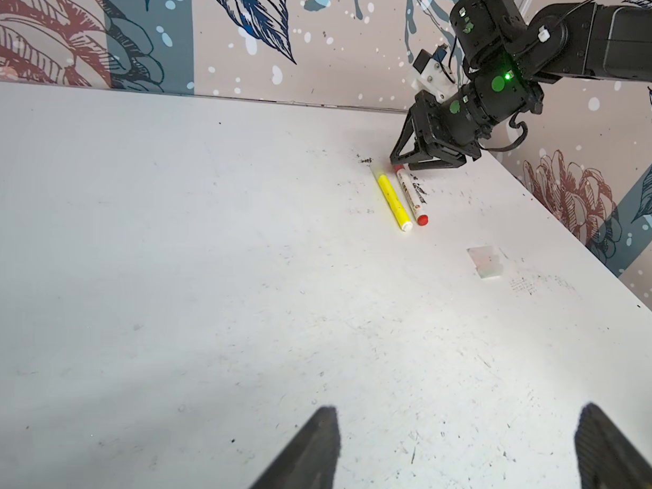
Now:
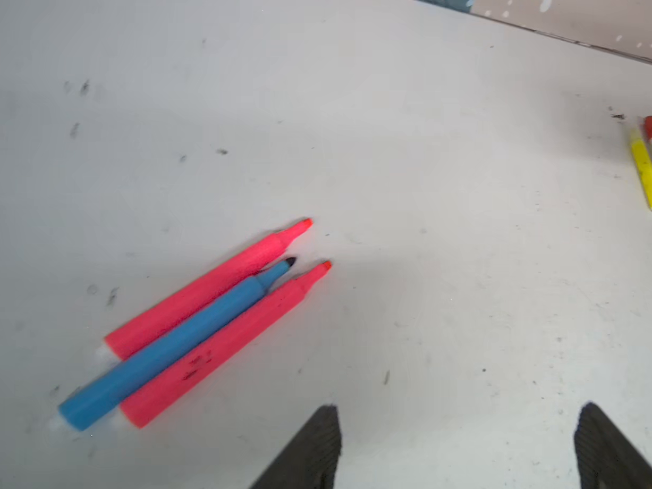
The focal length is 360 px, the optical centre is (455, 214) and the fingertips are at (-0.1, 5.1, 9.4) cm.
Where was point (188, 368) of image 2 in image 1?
out of view
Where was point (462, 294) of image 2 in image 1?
[197, 374]
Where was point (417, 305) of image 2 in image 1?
[133, 409]
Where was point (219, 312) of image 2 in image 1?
out of view
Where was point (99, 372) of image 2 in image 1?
out of view
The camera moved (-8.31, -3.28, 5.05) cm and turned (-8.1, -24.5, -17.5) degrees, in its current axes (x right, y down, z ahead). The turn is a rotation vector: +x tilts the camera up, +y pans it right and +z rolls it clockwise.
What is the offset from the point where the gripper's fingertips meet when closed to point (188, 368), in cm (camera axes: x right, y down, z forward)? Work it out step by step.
Match in image 1: out of view, so can't triangulate
Estimated depth ≈ 18.3 cm
Right of the camera ≈ -13.6 cm
Down from the camera ≈ 7.3 cm
From the fingertips = (right, down, depth) − fingertips = (-13.6, 7.3, 18.3) − (-0.1, 5.1, 9.4) = (-13.5, 2.2, 8.9) cm
Between the fingers? no
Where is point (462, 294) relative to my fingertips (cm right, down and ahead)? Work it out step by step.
Match in image 1: (197, 374)
Lens distortion: small
With the camera's turn undone = (197, 374) rotated by (8.1, 24.5, 17.5) degrees = (367, 248)
Shift in x = 367 − 462 = -95 px
Pixels from centre = 367 − 455 = -88 px
Depth = (focal length × move right − pixels from centre × move ahead) / shift = (360 × (-8.31) − (-88) × 5.05) / (-95) = (-2991.6 − (-444.4)) / (-95) = -2547.2 / (-95) = 26.8 cm
Right of the camera ≈ 0.5 cm
Down from the camera ≈ 5.5 cm
From the fingertips = (right, down, depth) − fingertips = (0.5, 5.5, 26.8) − (-0.1, 5.1, 9.4) = (0.6, 0.4, 17.4) cm
Between the fingers? no
